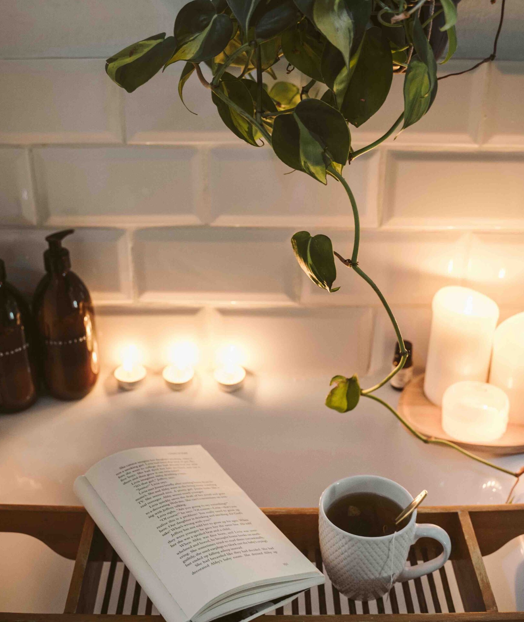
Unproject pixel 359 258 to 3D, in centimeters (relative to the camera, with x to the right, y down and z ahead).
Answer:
(14, -8, 110)

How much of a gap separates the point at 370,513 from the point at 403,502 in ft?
0.12

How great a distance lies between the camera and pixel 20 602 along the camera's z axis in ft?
2.79

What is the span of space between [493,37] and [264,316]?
0.48 m

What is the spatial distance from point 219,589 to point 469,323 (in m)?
0.52

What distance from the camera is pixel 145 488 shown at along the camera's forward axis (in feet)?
2.69

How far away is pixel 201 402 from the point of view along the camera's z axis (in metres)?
1.12

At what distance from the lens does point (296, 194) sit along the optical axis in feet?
3.47

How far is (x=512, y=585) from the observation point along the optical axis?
834mm

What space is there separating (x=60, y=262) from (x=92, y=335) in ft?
0.43

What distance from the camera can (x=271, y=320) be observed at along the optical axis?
114cm

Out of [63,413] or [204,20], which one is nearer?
[204,20]

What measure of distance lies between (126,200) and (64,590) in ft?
1.70

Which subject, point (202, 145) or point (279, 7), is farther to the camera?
point (202, 145)

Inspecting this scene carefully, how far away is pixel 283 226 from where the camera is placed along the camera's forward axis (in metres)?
1.07

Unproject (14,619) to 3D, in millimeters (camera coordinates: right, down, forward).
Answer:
(-226, 282, 683)

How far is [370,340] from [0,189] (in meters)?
0.58

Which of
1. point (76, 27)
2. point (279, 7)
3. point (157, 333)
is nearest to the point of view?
point (279, 7)

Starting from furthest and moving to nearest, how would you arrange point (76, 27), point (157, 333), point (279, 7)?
point (157, 333) → point (76, 27) → point (279, 7)

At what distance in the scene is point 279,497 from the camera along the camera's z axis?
3.30ft

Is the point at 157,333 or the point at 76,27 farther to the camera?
the point at 157,333

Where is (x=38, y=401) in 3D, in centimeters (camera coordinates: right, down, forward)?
(-33, 13, 112)

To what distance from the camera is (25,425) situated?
1.06 meters
